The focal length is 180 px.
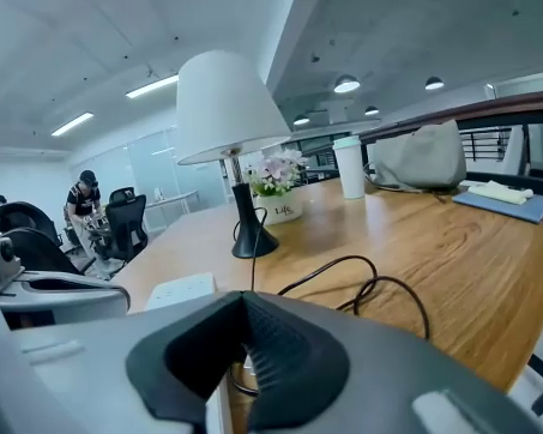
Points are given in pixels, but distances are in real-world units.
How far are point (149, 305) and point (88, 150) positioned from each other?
218.10 inches

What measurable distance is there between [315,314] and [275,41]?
2.35 metres

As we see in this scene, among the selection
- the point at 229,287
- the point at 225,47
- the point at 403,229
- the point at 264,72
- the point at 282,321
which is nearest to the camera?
the point at 282,321

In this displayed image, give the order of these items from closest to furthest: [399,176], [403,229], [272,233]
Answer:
[403,229]
[272,233]
[399,176]

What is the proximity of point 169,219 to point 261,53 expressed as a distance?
3554 mm

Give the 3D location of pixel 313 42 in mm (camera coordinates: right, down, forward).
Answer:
(943, -3323, 2619)

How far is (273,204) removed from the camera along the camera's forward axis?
0.45 meters

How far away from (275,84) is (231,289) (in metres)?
2.98

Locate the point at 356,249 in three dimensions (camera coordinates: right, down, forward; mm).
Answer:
(138, 54, 285)

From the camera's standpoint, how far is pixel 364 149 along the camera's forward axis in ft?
3.48

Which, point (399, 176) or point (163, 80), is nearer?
point (399, 176)

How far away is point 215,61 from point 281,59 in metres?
2.21

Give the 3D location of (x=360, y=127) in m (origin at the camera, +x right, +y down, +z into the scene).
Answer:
(3.271, -3.121, 5.856)

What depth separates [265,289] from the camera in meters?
0.24

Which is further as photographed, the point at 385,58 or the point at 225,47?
the point at 385,58

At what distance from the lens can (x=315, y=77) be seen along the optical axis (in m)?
3.97

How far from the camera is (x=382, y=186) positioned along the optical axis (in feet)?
1.91

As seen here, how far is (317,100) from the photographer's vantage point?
5.16m

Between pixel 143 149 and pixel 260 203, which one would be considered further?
pixel 143 149

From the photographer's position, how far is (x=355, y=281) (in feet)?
0.71

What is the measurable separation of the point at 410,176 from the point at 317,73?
4890 millimetres

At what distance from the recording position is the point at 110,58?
170.0 cm

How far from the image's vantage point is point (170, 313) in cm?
7.0
